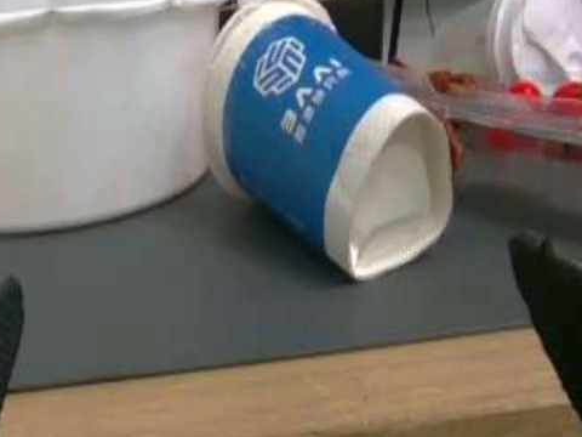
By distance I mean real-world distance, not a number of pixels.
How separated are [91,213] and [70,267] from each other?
0.048 meters

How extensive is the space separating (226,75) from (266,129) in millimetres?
39

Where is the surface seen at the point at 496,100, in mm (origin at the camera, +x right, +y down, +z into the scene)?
(93, -40, 283)

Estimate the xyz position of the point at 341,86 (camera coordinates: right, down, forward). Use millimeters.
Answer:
(20, -40, 248)

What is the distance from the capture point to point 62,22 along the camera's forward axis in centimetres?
27.3

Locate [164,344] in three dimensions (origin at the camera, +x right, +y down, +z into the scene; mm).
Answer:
(-45, 34, 205)

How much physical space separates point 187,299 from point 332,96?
0.086 metres

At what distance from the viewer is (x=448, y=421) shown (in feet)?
0.561

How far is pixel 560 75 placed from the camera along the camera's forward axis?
472 millimetres

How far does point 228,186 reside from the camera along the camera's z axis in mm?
311

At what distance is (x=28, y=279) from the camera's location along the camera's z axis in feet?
0.843

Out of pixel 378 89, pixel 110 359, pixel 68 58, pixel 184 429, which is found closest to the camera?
pixel 184 429

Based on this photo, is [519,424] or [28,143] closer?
[519,424]

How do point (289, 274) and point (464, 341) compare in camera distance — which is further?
point (289, 274)

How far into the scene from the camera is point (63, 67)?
280mm

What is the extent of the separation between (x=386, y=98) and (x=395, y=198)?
0.031 m

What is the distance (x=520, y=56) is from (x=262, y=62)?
267 millimetres

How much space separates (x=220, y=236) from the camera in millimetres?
295

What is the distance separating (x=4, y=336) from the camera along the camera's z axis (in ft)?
0.332

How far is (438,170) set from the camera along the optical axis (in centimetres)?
25.1

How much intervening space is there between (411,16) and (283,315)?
2830mm

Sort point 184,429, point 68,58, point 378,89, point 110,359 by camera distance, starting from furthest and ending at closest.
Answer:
point 68,58, point 378,89, point 110,359, point 184,429
